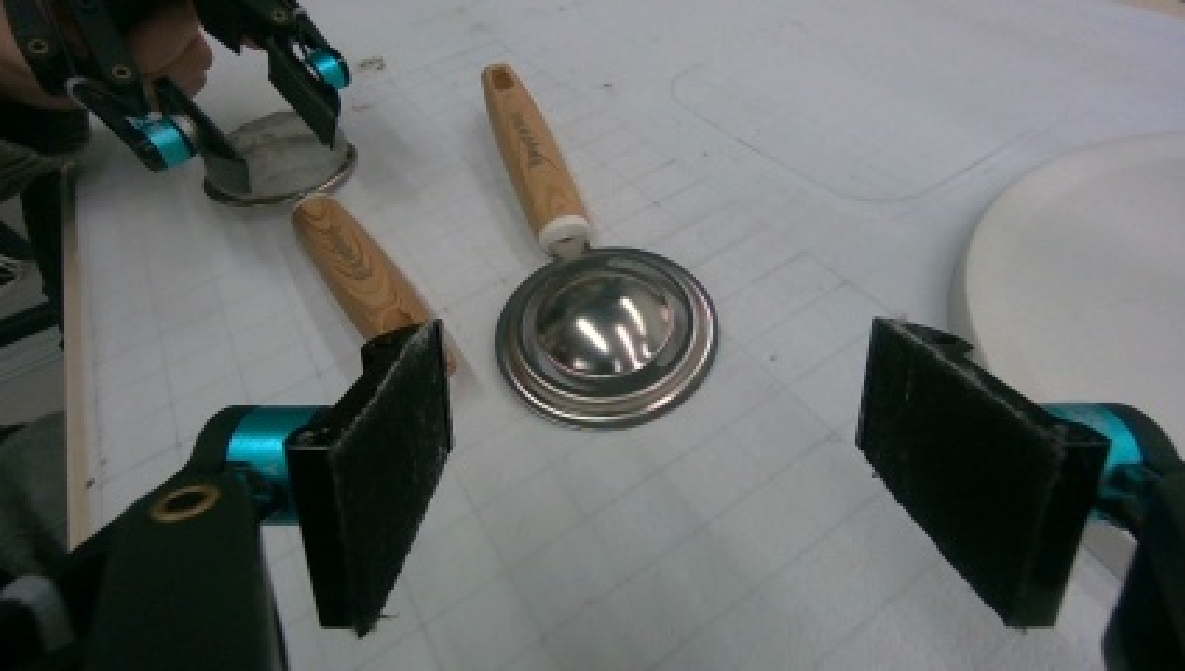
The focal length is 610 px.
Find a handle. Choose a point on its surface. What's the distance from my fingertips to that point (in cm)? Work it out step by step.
Where the fingertips would meet: pixel (641, 369), depth ~ 11.2 cm
Handle: pixel (546, 185), depth ~ 23.3 cm
Ahead = object depth - fingertip depth = 23.3 - 11.2 = 12.1 cm
Right of the fingertips ~ -2.7 cm
Down from the fingertips ~ -6.3 cm
Straight-line distance = sqrt(ahead**2 + right**2 + down**2) = sqrt(12.1**2 + (-2.7)**2 + (-6.3)**2) = 13.9 cm
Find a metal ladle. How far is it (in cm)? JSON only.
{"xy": [607, 322], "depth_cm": 20.0}
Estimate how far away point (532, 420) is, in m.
0.19
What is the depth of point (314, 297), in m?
0.23
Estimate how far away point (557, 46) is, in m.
0.36
